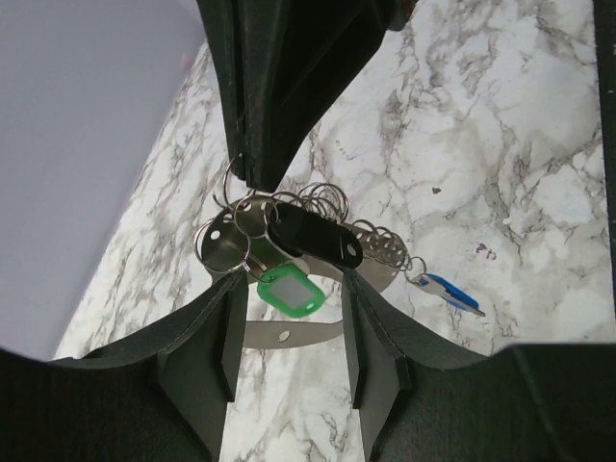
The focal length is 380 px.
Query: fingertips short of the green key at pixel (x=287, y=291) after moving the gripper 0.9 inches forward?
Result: No.
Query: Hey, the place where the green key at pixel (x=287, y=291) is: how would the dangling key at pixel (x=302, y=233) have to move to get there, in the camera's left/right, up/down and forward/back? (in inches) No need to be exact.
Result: Left by 0 inches, then down by 1 inch, then forward by 1 inch.
